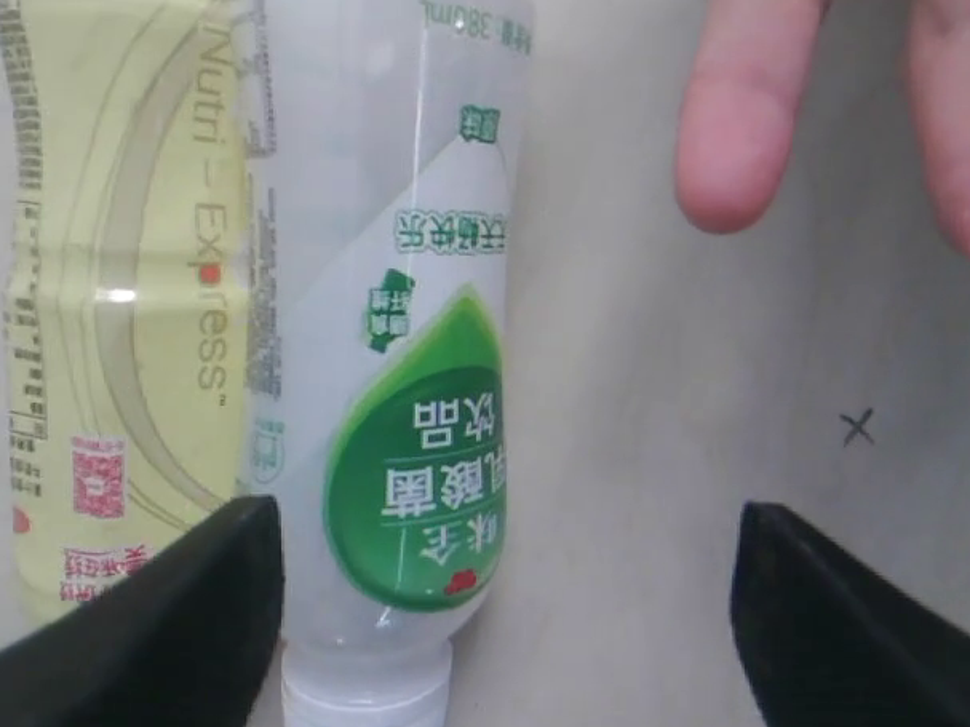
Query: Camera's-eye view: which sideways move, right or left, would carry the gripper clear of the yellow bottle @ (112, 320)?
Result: right
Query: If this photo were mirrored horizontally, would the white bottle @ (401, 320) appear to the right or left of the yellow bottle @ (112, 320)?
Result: left
